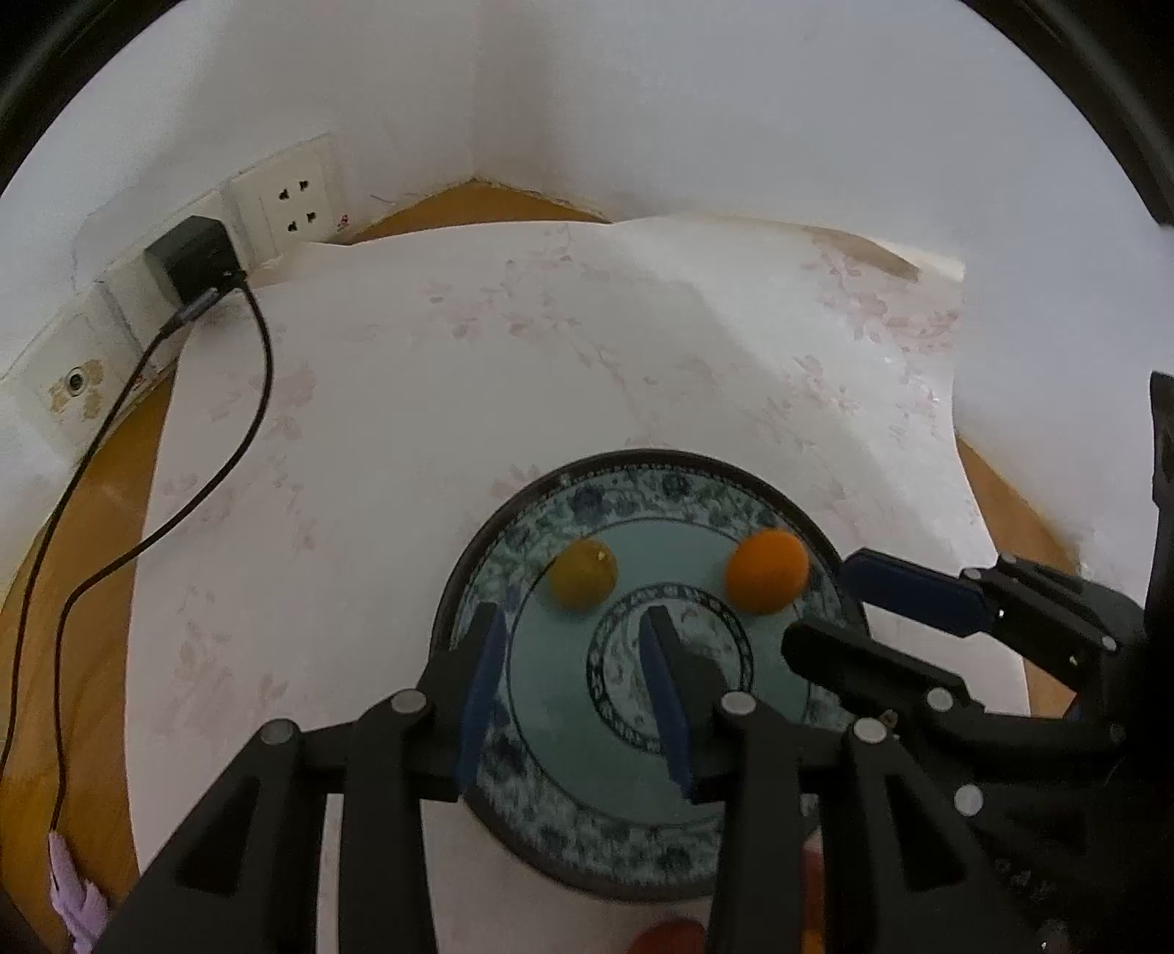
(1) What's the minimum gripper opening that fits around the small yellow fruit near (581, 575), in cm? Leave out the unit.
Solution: 3
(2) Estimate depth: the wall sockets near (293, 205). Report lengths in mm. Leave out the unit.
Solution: 213
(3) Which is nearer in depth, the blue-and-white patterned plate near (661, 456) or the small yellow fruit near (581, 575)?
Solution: small yellow fruit
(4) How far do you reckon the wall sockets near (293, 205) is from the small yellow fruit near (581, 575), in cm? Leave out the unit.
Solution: 30
